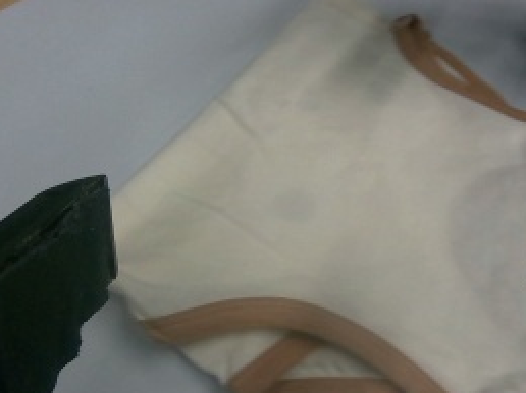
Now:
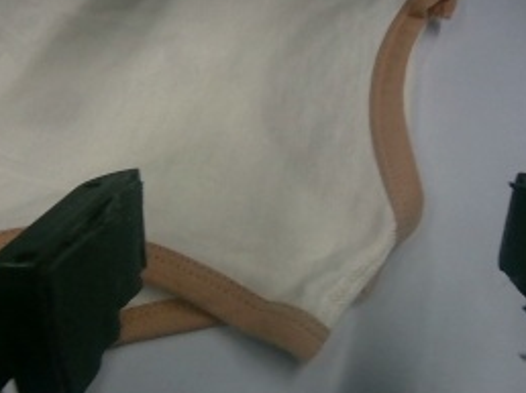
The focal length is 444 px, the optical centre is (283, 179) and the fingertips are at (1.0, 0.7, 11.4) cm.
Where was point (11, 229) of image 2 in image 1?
[276, 297]
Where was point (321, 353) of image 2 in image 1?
out of view
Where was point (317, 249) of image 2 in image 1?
[495, 368]
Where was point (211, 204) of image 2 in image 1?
[414, 311]
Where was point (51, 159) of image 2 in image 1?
[296, 247]
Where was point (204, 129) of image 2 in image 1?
[408, 249]
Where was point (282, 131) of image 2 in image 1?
[467, 265]
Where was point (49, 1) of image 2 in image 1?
[287, 111]
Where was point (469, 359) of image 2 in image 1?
out of view
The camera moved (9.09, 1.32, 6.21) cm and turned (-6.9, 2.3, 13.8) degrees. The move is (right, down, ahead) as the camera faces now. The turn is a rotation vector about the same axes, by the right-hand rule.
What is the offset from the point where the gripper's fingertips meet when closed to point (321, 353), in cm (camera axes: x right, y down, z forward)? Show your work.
Match in image 1: out of view, so can't triangulate
Depth by eye ≈ 13.1 cm
Right of the camera = (x - centre x) · depth / focal length = (321 - 283) · 13.1 / 444 = 1.1 cm
Down from the camera = (y - centre y) · depth / focal length = (353 - 179) · 13.1 / 444 = 5.1 cm
From the fingertips = (right, down, depth) - fingertips = (1.1, 5.1, 13.1) - (1.0, 0.7, 11.4) = (0.1, 4.4, 1.7) cm
Would the fingertips close on that exact spot? no
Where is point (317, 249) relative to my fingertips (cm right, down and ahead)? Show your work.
Match in image 1: (495, 368)
Lens distortion: small
Corrected for the turn = (495, 368) rotated by (6.9, -2.3, -13.8) degrees = (497, 255)
Parallax in x = 497 - 317 = 180 px
Pixels from centre = 497 - 283 = 214 px
Depth = (focal length · move right - pixels from centre · move ahead) / parallax = (444 · 9.09 - 214 · 6.21) / 180 = (4035.96 - 1328.94) / 180 = 2707.02 / 180 = 15.0 cm
Right of the camera = (x - centre x) · depth / focal length = (317 - 283) · 15.0 / 444 = 1.1 cm
Down from the camera = (y - centre y) · depth / focal length = (249 - 179) · 15.0 / 444 = 2.4 cm
From the fingertips = (right, down, depth) - fingertips = (1.1, 2.4, 15.0) - (1.0, 0.7, 11.4) = (0.1, 1.7, 3.6) cm
Would the fingertips close on that exact spot? no
